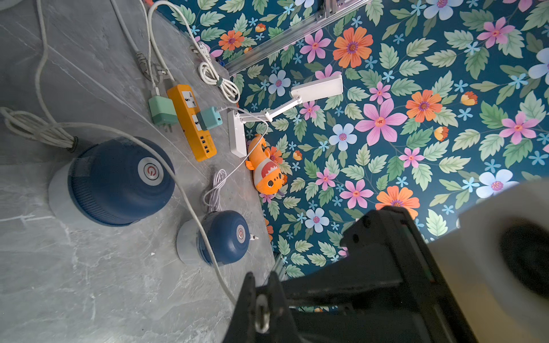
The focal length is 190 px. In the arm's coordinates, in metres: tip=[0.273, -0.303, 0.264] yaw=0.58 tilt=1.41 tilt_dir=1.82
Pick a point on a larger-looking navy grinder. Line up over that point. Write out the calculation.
Larger-looking navy grinder: at (119, 181)
Going straight down, the gripper lands at: (23, 316)
Gap right in the picture ≈ -0.032 m (measured in the arm's xy plane; from this camera angle, the point appears right of the landing spot)
Gap up in the picture ≈ 0.086 m
Picture right, in the arm's axes = (cos(yaw), sin(yaw)) = (cos(0.58), sin(0.58)) = (0.836, 0.548)
Picture up, in the arm's axes = (-sin(yaw), cos(yaw)) = (-0.548, 0.836)
Move = gap right · picture right + gap up · picture up = -0.032 · (0.836, 0.548) + 0.086 · (-0.548, 0.836) = (-0.074, 0.054) m
New position = tip + move = (0.273, -0.303) + (-0.074, 0.054) = (0.199, -0.249) m
Distance to move = √((-0.074)² + 0.054²) = 0.092 m
Already lined up (within 0.02 m)? 0.092 ≥ 0.02, so no
